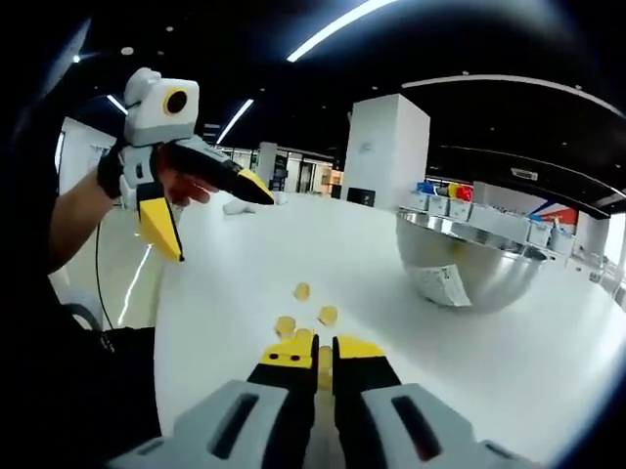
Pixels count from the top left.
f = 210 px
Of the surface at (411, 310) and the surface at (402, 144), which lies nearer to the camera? The surface at (411, 310) is closest.
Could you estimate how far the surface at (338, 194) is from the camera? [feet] Estimated at 12.5 ft.
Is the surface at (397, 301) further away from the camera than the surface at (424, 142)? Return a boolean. False
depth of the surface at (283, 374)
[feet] Approximately 0.2 ft.
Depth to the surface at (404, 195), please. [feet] Depth: 9.8 ft.
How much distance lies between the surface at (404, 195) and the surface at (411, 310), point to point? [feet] Roughly 10.2 ft.
